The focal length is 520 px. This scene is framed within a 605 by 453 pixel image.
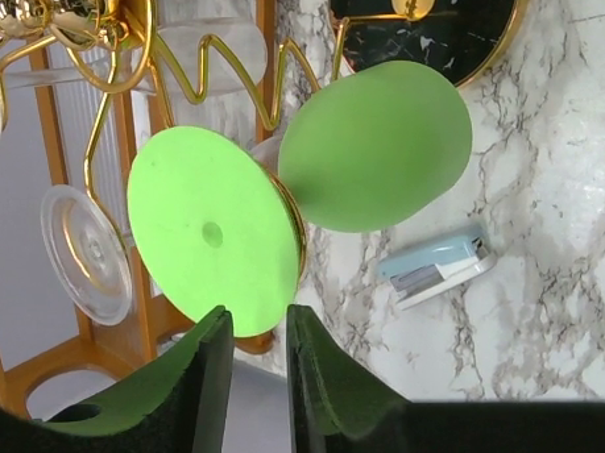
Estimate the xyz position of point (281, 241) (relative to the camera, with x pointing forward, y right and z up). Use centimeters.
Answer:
(15.4, -0.6, -0.5)

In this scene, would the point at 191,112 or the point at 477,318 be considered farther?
the point at 191,112

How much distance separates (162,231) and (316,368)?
0.107 meters

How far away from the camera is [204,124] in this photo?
601 mm

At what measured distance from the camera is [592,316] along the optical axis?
40.8cm

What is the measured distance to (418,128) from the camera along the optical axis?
22.9cm

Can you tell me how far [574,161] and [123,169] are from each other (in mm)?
362

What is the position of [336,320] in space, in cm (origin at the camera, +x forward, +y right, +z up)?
(57.3, 3.8, -10.5)

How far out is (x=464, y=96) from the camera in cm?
41.5

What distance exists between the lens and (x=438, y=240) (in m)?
0.450

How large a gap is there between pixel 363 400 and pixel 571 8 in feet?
1.212

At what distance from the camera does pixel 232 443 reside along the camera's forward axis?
0.613 m

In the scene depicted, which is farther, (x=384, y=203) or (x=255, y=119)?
(x=255, y=119)

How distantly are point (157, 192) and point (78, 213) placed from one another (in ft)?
0.257

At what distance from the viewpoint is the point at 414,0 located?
1.296 feet

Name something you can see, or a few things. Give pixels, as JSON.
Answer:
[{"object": "green wine glass", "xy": [374, 148]}]

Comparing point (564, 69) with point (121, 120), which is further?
point (121, 120)

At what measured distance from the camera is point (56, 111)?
0.501 metres
